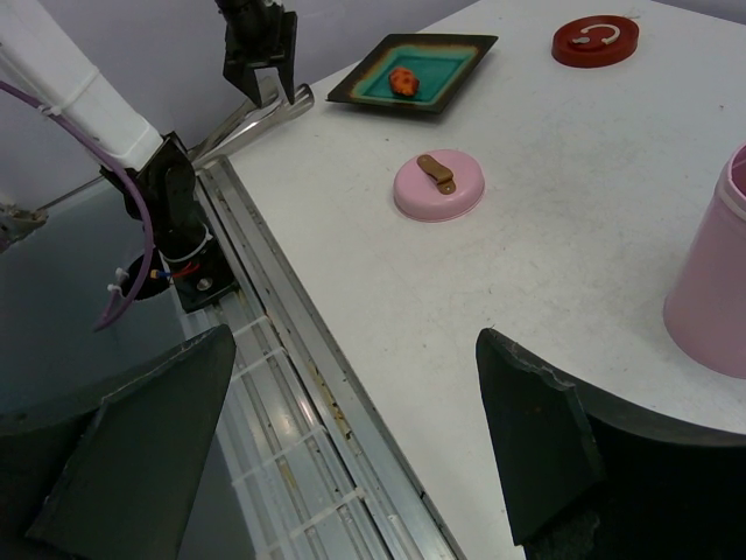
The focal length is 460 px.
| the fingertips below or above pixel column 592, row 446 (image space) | Above. |
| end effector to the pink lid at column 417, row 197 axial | 0.33m. |
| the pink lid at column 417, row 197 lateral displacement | Right by 0.06m. |
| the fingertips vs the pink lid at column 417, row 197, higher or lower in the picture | Lower. |
